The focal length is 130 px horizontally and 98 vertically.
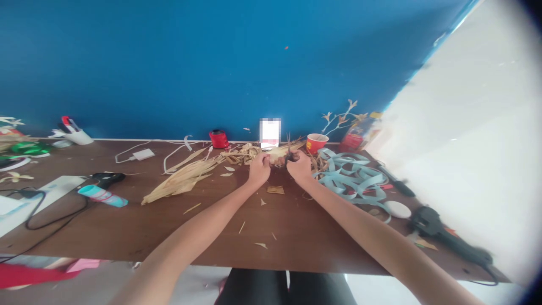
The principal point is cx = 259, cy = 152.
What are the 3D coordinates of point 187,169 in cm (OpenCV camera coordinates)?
(-22.5, 7.1, 41.2)

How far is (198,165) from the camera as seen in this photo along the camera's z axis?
0.434 metres

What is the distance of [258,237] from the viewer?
11.09 inches

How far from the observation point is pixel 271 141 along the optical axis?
1.686 feet

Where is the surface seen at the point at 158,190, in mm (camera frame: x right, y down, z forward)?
(-275, 140, 361)

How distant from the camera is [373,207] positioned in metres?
0.342

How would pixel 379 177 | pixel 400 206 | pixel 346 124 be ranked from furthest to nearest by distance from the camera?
pixel 346 124
pixel 379 177
pixel 400 206

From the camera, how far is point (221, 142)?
52.8 centimetres

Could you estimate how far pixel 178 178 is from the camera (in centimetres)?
38.9

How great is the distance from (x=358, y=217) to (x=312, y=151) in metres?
0.298

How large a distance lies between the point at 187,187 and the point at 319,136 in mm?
486

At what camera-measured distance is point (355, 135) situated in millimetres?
457

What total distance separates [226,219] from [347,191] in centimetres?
33.3

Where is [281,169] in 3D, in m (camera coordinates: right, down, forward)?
(0.073, 0.078, 0.454)

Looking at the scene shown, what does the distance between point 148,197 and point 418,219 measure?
654 mm

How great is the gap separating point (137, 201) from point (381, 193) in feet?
2.169

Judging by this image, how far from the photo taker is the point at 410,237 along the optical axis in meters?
0.278

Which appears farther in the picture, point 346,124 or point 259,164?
point 346,124

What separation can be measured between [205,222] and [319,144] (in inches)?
18.02

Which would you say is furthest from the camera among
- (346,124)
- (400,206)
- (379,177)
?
(346,124)

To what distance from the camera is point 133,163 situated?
47.7 centimetres

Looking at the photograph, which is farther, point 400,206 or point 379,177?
point 379,177
